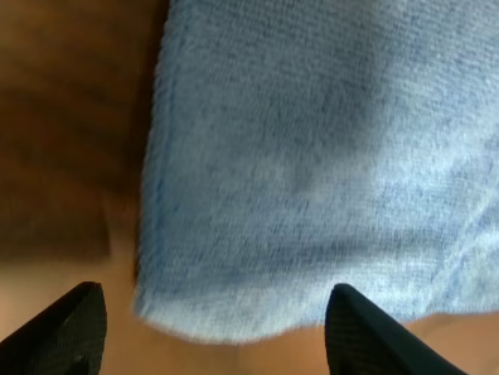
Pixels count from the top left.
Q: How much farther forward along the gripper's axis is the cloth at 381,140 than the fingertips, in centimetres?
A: 4.9 centimetres more.
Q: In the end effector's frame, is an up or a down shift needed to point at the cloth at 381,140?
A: Move up.
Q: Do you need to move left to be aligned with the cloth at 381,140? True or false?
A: False.
